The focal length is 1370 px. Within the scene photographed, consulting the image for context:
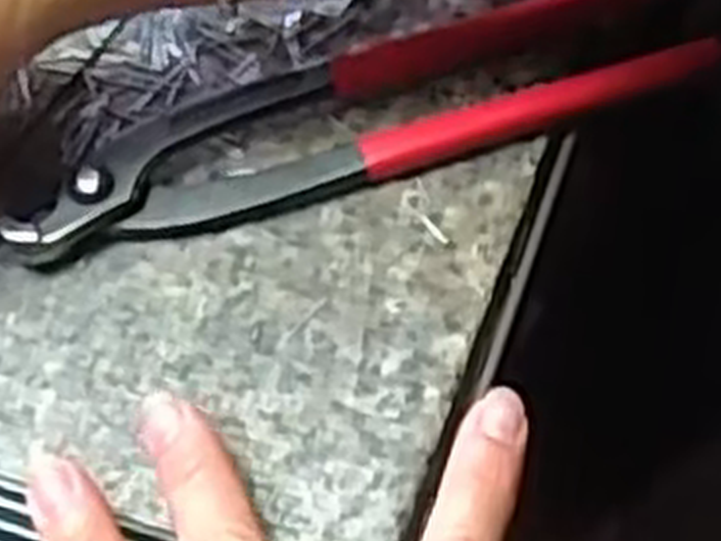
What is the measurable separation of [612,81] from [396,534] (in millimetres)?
134

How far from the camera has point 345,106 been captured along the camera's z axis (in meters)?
0.383

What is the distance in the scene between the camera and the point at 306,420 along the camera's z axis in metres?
0.345

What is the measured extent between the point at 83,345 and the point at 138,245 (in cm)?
3.0

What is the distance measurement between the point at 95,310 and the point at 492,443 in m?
0.114

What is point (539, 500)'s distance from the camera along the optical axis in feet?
2.599

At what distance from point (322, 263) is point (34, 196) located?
79 millimetres

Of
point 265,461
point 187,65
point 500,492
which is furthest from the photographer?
point 187,65

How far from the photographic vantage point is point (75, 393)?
0.352 meters

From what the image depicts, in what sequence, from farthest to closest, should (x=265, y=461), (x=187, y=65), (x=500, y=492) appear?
(x=187, y=65)
(x=265, y=461)
(x=500, y=492)

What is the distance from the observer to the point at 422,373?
0.349 metres

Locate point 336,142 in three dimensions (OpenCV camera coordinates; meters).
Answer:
(-0.007, -0.036, 0.382)

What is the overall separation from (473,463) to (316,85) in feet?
0.396

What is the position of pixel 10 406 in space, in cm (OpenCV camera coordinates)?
(-8.6, 3.3, 35.1)

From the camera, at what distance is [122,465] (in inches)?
13.51

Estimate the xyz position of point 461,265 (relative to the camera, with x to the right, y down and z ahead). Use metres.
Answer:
(0.027, -0.001, 0.363)

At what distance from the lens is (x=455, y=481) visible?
30.7cm

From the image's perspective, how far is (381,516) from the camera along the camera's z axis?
332 mm

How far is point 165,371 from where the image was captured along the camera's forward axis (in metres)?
0.353

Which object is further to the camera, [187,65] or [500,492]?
[187,65]

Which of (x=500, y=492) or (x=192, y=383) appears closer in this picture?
(x=500, y=492)

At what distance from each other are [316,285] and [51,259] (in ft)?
0.224
